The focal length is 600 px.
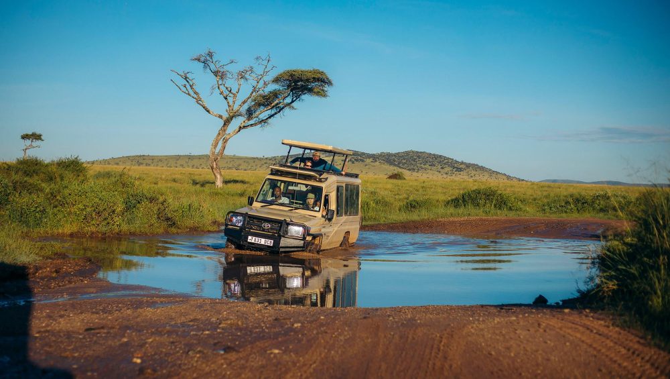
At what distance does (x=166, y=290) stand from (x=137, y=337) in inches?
125

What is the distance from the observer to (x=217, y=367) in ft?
16.2

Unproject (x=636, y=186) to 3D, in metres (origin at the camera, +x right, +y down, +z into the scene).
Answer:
(4.04, -0.04, 8.05)

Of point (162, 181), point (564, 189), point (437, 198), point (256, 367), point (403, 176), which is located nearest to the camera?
point (256, 367)

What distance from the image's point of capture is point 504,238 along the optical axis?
20719mm

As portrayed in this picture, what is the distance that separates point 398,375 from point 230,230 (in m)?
8.89

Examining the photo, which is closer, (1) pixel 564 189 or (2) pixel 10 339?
(2) pixel 10 339

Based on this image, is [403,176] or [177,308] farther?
[403,176]

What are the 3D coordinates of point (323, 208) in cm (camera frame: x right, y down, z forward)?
(-27, 44, 1409)

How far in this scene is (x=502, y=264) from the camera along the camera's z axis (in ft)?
45.3

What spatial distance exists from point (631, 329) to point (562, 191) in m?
54.2

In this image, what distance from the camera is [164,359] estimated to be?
511cm

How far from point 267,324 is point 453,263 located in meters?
8.27

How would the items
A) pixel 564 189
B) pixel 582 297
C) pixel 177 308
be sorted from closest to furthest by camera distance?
pixel 177 308, pixel 582 297, pixel 564 189

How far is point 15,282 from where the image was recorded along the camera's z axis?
888 centimetres

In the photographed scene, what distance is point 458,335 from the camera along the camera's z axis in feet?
19.0

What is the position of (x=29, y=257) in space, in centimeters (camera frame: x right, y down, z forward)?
(-512, 115, 1010)

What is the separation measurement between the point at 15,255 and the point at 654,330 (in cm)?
931

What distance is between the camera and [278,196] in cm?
1448

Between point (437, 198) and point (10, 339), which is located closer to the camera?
point (10, 339)

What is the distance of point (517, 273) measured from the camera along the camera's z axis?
12383 millimetres

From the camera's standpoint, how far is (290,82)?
3934 cm

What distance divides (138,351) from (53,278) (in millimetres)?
4936
